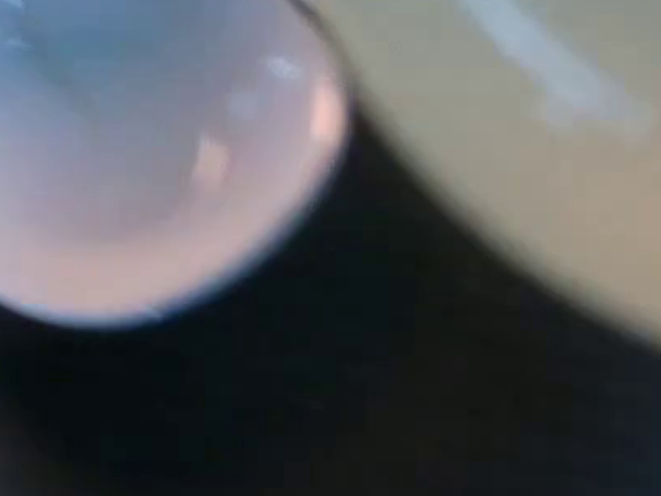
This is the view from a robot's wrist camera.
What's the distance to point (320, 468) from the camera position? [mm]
399 millimeters
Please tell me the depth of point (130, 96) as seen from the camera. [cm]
42.9 centimeters
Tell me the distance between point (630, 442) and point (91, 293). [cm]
15.5 centimeters
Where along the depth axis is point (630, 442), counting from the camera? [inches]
16.4 inches
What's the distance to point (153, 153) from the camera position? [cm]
42.1 centimeters
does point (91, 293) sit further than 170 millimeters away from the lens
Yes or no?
Yes
